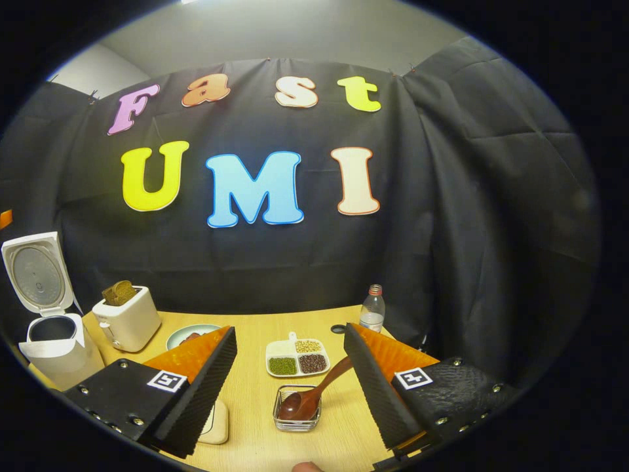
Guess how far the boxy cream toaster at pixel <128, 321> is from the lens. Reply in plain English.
Measured from the camera, the boxy cream toaster at pixel <128, 321> is 343 mm away.
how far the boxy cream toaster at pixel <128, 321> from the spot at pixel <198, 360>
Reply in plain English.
The segment joining the boxy cream toaster at pixel <128, 321> and the spot at pixel <198, 360> has a length of 527 mm.
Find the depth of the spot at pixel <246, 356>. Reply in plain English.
From where the picture was taken, the spot at pixel <246, 356> is about 444 mm away.
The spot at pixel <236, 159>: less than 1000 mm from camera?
Yes
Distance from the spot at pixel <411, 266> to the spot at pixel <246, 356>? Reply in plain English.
The distance of the spot at pixel <246, 356> from the spot at pixel <411, 266> is about 670 mm.
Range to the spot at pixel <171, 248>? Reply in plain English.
The distance between the lens and the spot at pixel <171, 248> is 656 mm.
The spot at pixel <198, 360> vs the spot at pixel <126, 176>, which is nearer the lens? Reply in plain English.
Of the spot at pixel <198, 360> and the spot at pixel <126, 176>, the one in front from the camera's view is the spot at pixel <198, 360>.
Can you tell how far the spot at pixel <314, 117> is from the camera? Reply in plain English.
The spot at pixel <314, 117> lies at roughly 747 mm from the camera.
